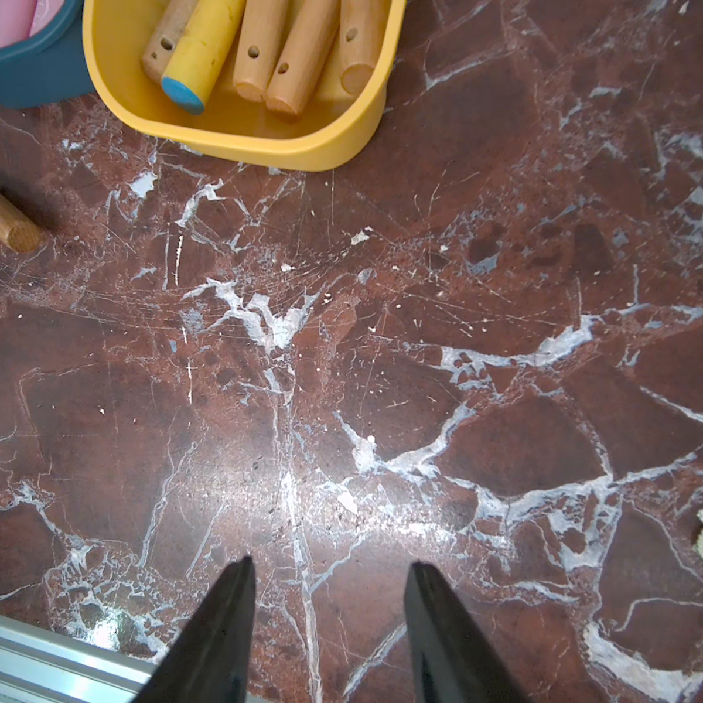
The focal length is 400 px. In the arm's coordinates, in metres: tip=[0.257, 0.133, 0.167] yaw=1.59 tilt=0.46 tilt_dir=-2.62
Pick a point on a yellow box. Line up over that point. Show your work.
Yellow box: pixel (315, 144)
Going straight down, the gripper lands at: (389, 421)
Offset right in the image ~ -0.030 m
Offset up in the image ~ 0.136 m
Image right, in the arm's axes = (cos(yaw), sin(yaw)) = (cos(1.59), sin(1.59)) = (-0.019, 1.000)
Image up, in the arm's axes = (-sin(yaw), cos(yaw)) = (-1.000, -0.019)
Move = offset right * image right + offset up * image up = -0.030 * (-0.019, 1.000) + 0.136 * (-1.000, -0.019) = (-0.135, -0.033) m
New position = tip + move = (0.257, 0.133) + (-0.135, -0.033) = (0.122, 0.100) m
Distance to move = sqrt((-0.135)**2 + (-0.033)**2) = 0.139 m
Lined up before the move (within 0.02 m)? 0.139 >= 0.02, so no
